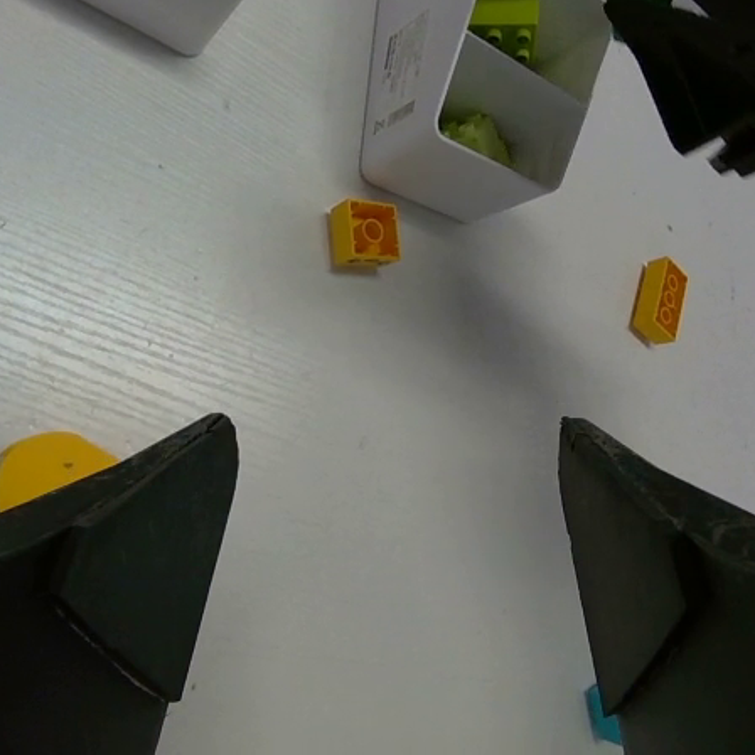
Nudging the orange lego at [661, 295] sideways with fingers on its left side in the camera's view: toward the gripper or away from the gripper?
away from the gripper
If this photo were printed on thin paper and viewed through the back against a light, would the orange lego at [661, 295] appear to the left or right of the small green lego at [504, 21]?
left
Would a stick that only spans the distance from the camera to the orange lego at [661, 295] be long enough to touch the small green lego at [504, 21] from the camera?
yes
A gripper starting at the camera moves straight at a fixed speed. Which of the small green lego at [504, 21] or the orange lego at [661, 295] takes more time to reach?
the orange lego
